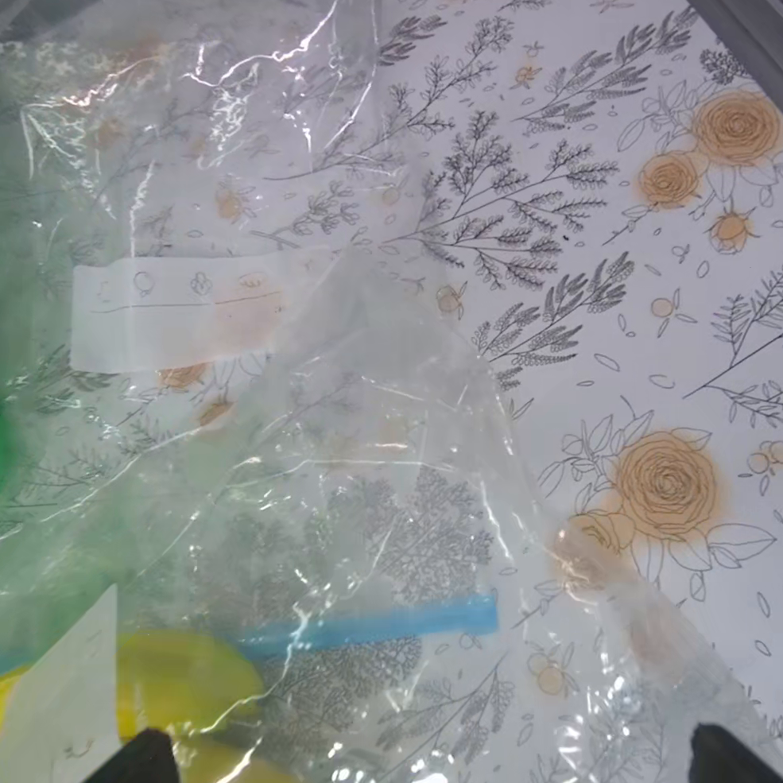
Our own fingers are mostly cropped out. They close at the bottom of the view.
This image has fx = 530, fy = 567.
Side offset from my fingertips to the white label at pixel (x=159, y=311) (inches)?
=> It comes to 5.8 inches left.
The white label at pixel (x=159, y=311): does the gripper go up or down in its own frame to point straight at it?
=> Move the gripper up.
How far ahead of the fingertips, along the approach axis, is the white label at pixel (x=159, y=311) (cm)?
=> About 22.9 centimetres, forward only.
